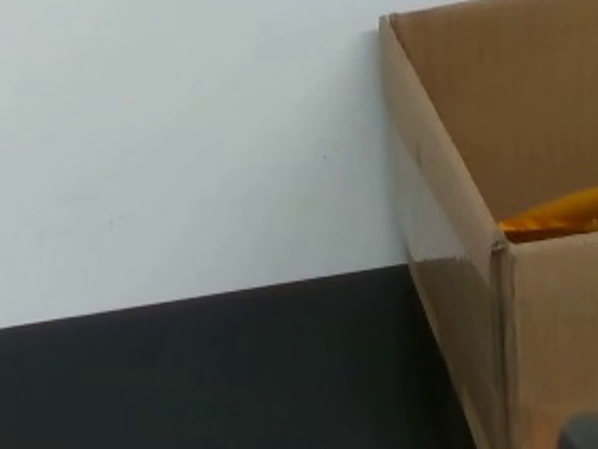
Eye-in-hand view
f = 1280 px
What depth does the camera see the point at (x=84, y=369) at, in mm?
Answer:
Looks like 684 mm.
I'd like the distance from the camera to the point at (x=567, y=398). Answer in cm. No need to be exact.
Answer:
Looks like 49 cm.
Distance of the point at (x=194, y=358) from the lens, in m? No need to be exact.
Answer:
0.68 m from the camera.
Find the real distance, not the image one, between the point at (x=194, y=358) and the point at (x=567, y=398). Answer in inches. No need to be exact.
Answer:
roughly 10 in
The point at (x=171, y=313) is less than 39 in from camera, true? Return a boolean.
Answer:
true
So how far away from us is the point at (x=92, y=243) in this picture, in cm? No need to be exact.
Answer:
Maybe 70 cm.
